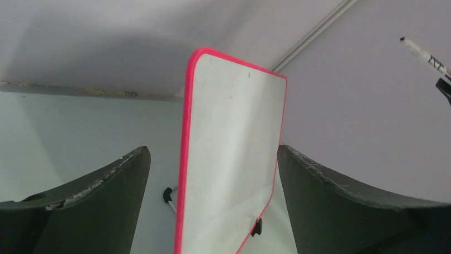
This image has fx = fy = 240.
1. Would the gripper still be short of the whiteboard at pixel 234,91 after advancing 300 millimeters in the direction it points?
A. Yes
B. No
B.
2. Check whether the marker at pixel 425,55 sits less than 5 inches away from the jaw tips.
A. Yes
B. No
B.
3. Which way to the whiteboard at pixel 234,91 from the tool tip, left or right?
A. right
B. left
A.
